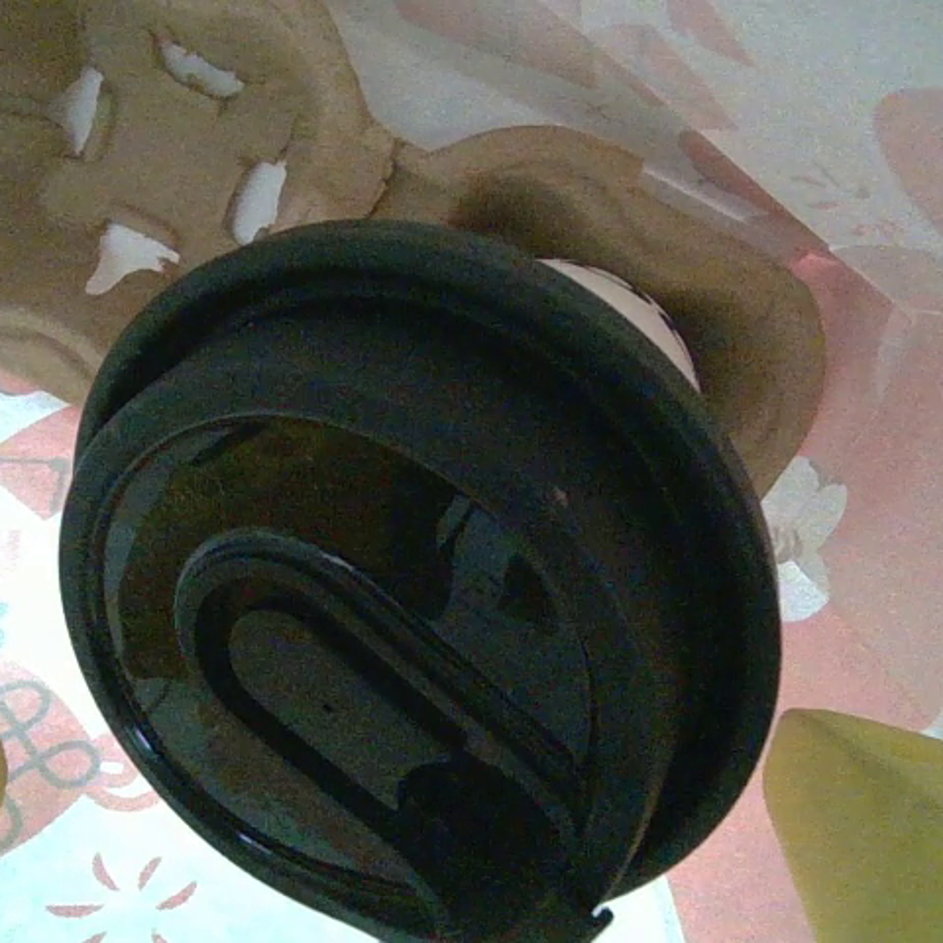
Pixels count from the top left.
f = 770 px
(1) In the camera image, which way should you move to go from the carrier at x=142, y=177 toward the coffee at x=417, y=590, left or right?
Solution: right
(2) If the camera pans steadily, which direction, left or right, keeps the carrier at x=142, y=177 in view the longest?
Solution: left
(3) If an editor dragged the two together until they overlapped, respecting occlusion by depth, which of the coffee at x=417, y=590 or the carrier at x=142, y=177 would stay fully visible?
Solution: the coffee
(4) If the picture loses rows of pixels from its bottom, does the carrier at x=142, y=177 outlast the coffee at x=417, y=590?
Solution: yes
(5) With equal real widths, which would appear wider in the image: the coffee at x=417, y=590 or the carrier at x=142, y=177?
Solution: the coffee
